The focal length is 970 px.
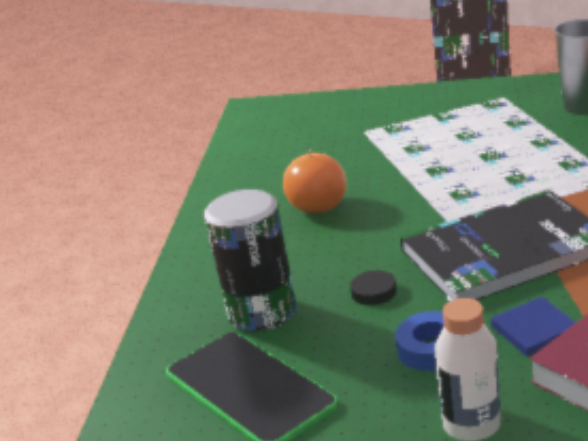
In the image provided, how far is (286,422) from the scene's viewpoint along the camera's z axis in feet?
2.640

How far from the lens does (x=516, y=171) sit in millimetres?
1143

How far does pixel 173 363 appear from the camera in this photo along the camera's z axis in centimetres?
90.5

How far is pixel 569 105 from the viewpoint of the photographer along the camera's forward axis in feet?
4.137

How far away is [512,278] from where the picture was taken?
92.9cm

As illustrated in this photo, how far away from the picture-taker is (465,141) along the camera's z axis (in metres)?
1.236

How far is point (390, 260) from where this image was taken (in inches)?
39.87

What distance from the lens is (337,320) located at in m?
0.934

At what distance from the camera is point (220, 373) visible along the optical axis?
2.883ft
